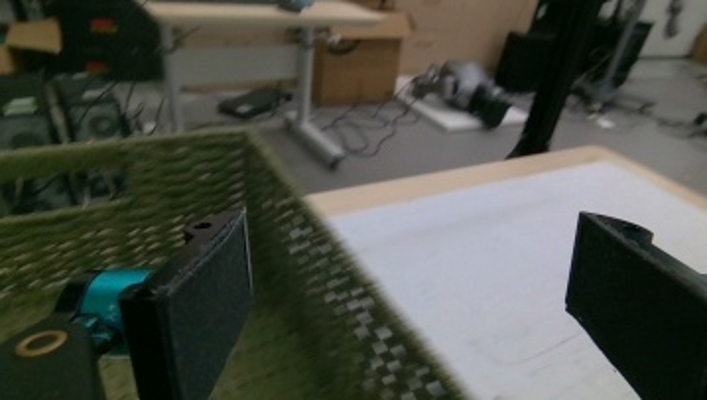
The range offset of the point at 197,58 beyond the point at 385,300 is 156 cm.
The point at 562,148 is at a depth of 243 cm.
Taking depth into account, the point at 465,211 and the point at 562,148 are 222 cm apart.
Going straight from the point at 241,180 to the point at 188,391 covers 30 cm.
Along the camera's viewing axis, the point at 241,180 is 36 cm out.
